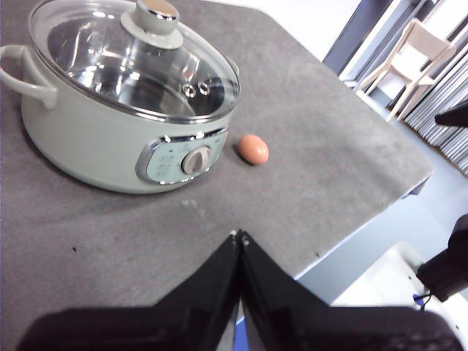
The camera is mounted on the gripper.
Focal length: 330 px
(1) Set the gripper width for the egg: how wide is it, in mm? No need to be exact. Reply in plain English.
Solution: I'd say 60 mm.
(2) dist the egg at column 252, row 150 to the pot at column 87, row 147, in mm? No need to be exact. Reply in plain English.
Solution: About 273 mm.
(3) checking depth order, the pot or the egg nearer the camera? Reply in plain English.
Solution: That's the pot.
